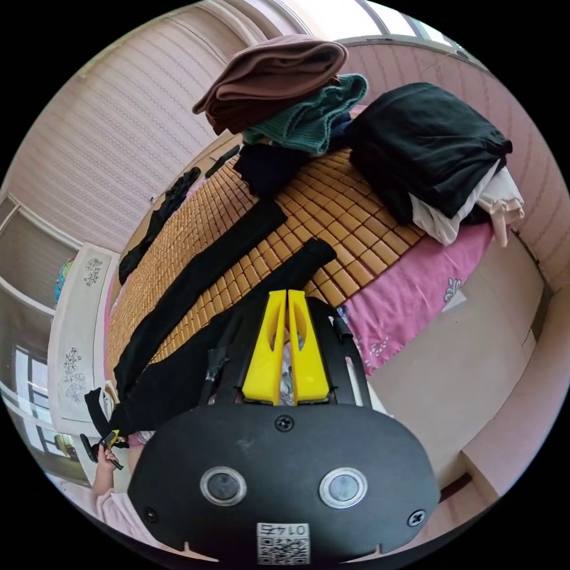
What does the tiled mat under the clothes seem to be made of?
It seems to be made of bamboo or wood pieces.
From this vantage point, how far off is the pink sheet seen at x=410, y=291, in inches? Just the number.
8.1
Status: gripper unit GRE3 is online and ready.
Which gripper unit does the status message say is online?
The status message says unit GRE3 is online.
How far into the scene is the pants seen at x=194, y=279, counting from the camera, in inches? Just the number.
16.2
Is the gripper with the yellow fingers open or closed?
Closed or nearly closed
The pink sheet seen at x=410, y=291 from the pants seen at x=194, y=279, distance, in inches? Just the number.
18.5
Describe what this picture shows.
A gripper with yellow fingers is held over a bed with a tiled mat, where dark clothing is laid out near stacks of folded clothes.
